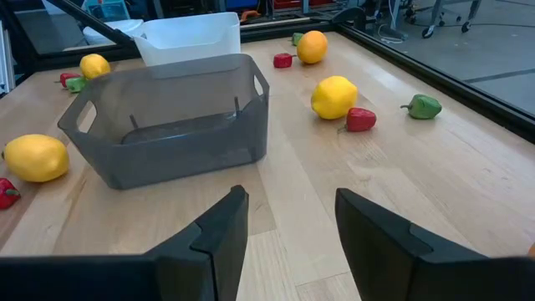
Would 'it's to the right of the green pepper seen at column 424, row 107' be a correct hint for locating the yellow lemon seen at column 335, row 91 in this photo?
no
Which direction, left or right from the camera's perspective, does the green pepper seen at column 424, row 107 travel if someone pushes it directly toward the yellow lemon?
left
